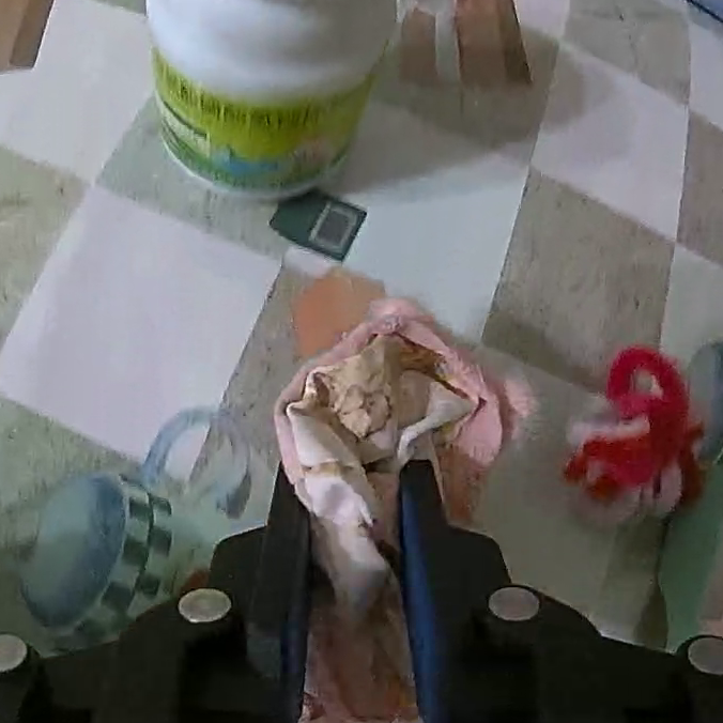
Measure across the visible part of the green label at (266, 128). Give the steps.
Real size ~ 4.9 cm
Edge pixels: (161, 116), (351, 138)
Size in the image = sqrt((351 - 161)**2 + (138 - 116)**2) = 191 px
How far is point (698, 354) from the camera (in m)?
0.200
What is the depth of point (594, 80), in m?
0.230
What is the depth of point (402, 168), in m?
0.201
